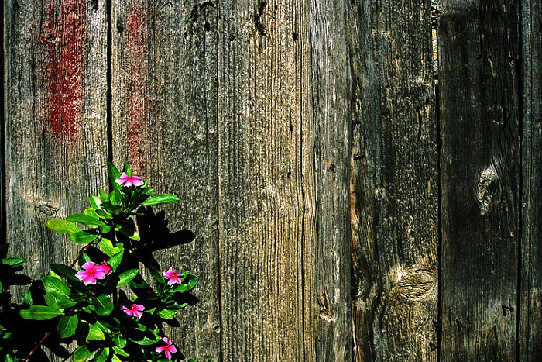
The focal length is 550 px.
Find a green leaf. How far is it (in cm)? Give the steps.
Pixel: (41, 312)
Endpoints: (21, 313), (63, 313)
Size in pixels = 63 - 21 = 42 px
Physical size ≈ 5.2 cm
Distance = focal length × physical size / size in pixels = 550 × 5.2 / 42 = 68.1 cm
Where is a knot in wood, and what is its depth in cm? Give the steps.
Pixel: (488, 189)
Endpoints: (483, 215), (492, 165)
Size in pixels = √((492 - 483)² + (215 - 165)²) = 51 px
Physical size ≈ 7.7 cm
Distance = focal length × physical size / size in pixels = 550 × 7.7 / 51 = 83.0 cm
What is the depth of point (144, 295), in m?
0.749
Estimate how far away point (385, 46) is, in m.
0.806
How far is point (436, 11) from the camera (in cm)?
81.6
